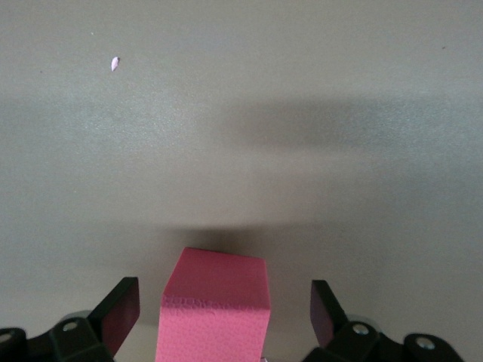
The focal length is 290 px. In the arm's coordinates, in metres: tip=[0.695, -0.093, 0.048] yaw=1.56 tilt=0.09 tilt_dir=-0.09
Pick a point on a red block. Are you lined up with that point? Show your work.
Red block: at (215, 301)
Where the gripper would land: (225, 293)
Gap right in the image ≈ -0.005 m
Gap up in the image ≈ -0.001 m
Image right, in the arm's axes = (cos(yaw), sin(yaw)) = (cos(1.56), sin(1.56)) = (0.011, 1.000)
Image up, in the arm's axes = (-sin(yaw), cos(yaw)) = (-1.000, 0.011)
Move = gap right × image right + gap up × image up = -0.005 × (0.011, 1.000) + (-0.001) × (-1.000, 0.011) = (0.001, -0.005) m
New position = tip + move = (0.695, -0.093) + (0.001, -0.005) = (0.696, -0.098) m
Distance to move = √(0.001² + (-0.005)²) = 0.005 m
Lined up (within 0.02 m)? 0.005 < 0.02, so yes
